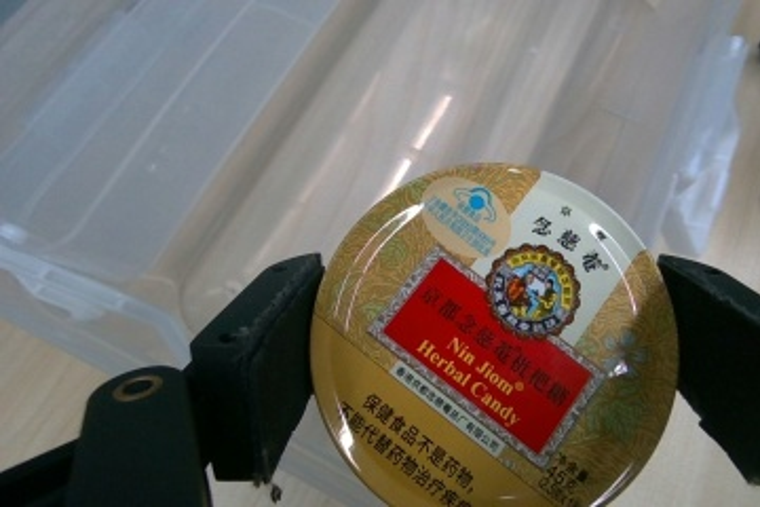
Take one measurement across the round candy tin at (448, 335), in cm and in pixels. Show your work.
True span ≈ 6.6 cm
Opposite edges: (313, 338), (674, 332)
Span in the image = √((674 - 313)² + (338 - 332)²) = 361 px
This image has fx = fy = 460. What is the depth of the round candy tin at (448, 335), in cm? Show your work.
Depth = focal length × true span / span in the image = 460 × 6.6 / 361 = 8.4 cm
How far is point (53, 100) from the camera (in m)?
0.27
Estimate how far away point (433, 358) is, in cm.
8.1
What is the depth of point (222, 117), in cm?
26.7
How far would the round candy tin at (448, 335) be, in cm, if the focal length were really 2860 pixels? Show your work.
Depth = focal length × true span / span in the image = 2860 × 6.6 / 361 = 52.3 cm
